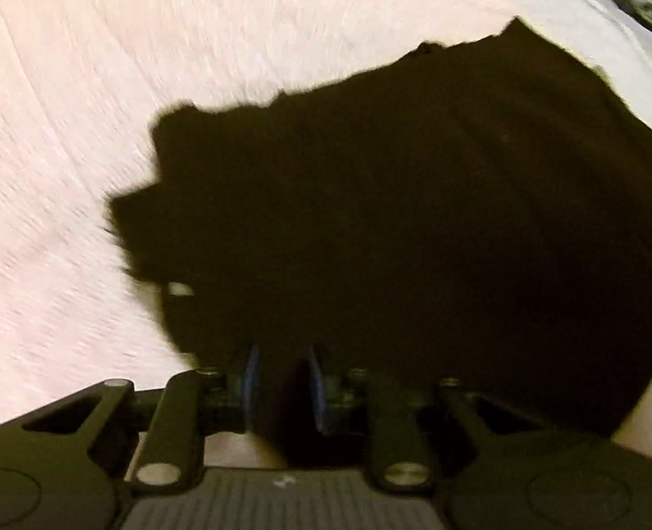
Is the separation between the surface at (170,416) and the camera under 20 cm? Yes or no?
Yes
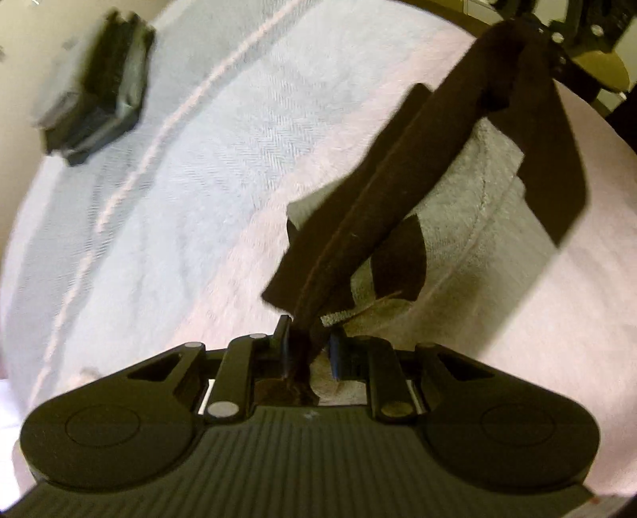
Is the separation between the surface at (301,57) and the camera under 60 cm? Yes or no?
Yes
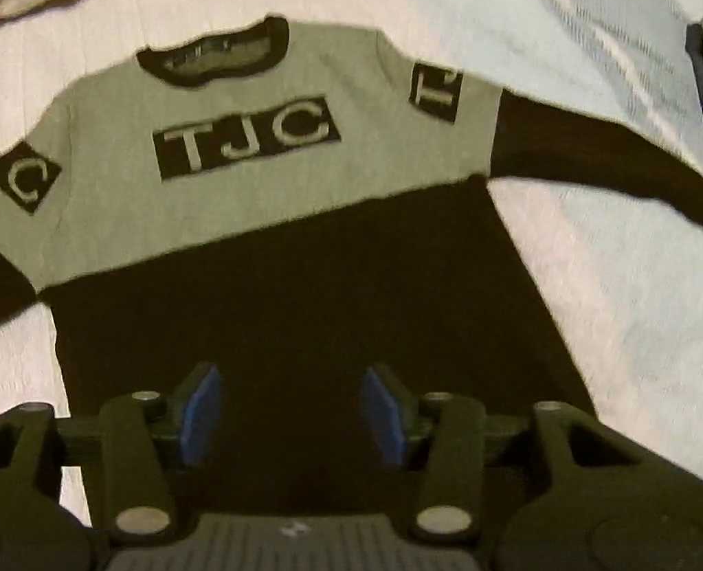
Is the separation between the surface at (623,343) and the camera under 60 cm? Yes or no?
Yes
